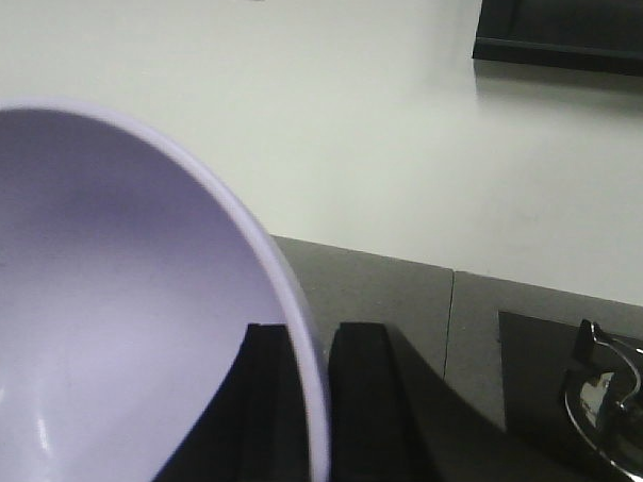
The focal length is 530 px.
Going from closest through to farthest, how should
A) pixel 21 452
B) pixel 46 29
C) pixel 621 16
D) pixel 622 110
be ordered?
1. pixel 21 452
2. pixel 621 16
3. pixel 622 110
4. pixel 46 29

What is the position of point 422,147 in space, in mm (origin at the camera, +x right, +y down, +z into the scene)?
(145, -135, 755)

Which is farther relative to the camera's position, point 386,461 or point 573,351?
point 573,351

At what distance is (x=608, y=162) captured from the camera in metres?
0.696

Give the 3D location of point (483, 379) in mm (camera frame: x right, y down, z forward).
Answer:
(174, 149, 575)

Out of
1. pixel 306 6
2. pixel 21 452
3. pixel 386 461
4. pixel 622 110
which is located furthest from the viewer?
pixel 306 6

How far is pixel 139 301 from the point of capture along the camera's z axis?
15.6cm

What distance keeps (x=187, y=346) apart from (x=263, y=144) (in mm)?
691

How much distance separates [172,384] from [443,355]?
0.494 m

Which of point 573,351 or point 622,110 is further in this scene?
point 622,110

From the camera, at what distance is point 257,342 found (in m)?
0.102

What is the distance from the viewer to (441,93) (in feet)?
2.360

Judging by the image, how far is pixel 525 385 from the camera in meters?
0.564

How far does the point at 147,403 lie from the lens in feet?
0.519

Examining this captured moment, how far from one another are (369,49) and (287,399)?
704 millimetres

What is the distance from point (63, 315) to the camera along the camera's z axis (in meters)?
0.159

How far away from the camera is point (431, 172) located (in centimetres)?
76.5

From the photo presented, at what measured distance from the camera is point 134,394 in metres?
0.159

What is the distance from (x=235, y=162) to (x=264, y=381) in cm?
77.9

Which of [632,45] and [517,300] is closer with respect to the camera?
[632,45]

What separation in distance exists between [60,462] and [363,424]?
11.7cm

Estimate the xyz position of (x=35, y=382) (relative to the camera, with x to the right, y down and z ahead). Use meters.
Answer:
(-0.086, 0.042, 0.161)

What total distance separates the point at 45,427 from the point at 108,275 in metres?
0.050
